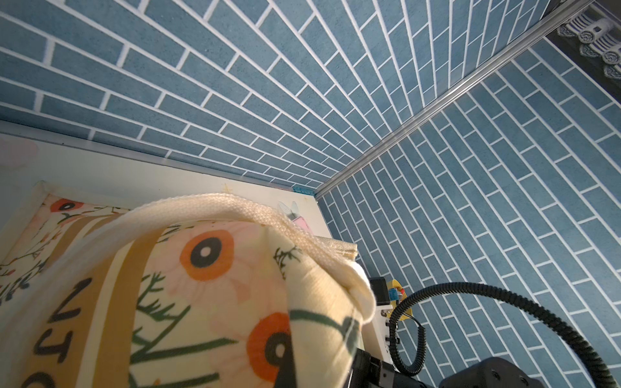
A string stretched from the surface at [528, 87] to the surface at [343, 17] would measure 64.7 centimeters.
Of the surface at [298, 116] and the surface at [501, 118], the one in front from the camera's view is the surface at [298, 116].
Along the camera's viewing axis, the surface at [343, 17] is 37.5 centimeters out.
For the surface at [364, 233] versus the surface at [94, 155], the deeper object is the surface at [364, 233].
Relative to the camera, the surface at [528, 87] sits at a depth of 63.6 centimeters.
